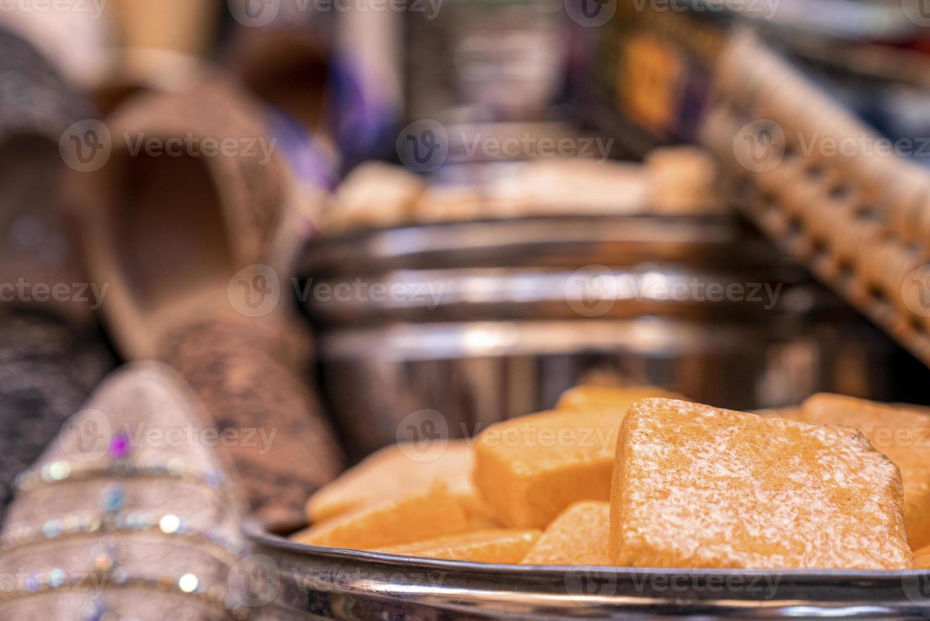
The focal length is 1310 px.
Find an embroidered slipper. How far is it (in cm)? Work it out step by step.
Pixel: (212, 280)
Endpoints: (145, 94), (298, 518)
Size in the image = sqrt((298 - 145)^2 + (518 - 94)^2) = 451 px
Real size: about 19.0 cm
Distance from the camera = focal length * real size / size in the image = 1310 * 19.0 / 451 = 55.2 cm
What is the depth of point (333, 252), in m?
0.553
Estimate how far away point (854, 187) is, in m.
0.447
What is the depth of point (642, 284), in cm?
50.6
